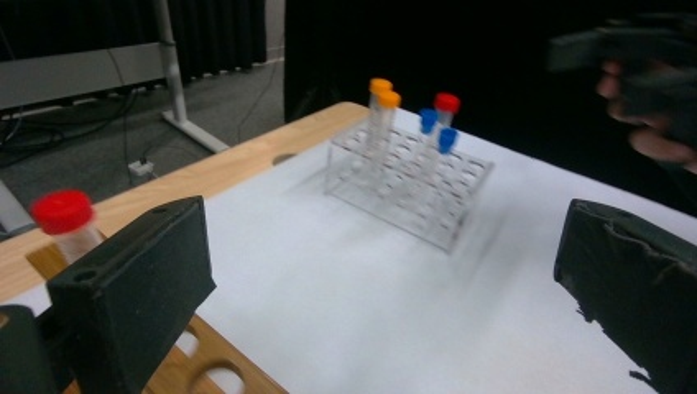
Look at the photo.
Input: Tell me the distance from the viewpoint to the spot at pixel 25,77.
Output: 4.1 ft
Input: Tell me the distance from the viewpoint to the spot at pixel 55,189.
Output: 4.3 ft
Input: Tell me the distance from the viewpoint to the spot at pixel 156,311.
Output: 0.2 ft
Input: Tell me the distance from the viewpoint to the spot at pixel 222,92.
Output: 7.1 ft
